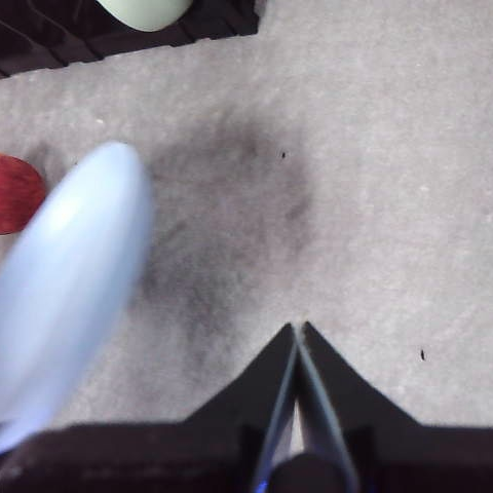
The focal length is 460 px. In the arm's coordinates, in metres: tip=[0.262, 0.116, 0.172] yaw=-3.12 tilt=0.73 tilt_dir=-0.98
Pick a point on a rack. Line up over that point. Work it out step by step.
Rack: at (67, 35)
Spot straight below the gripper: (414, 344)
Gap right in the image ≈ -0.281 m
Gap up in the image ≈ 0.265 m
Image right, in the arm's axes = (cos(yaw), sin(yaw)) = (cos(-3.12), sin(-3.12)) = (-1.000, -0.022)
Image up, in the arm's axes = (-sin(yaw), cos(yaw)) = (0.022, -1.000)
Move = gap right × image right + gap up × image up = -0.281 × (-1.000, -0.022) + 0.265 × (0.022, -1.000) = (0.287, -0.259) m
Target = tip + move = (0.262, 0.116) + (0.287, -0.259) = (0.549, -0.143) m
Length of the move = √(0.287² + (-0.259)²) = 0.387 m
Lined up already (within 0.02 m)? 0.387 ≥ 0.02, so no
